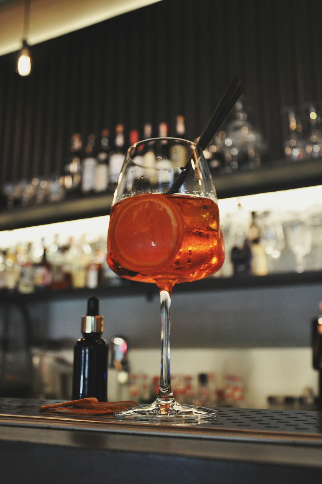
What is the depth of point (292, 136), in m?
2.209
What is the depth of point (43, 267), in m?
2.652
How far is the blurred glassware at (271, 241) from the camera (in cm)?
214.3
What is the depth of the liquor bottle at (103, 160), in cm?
262.8
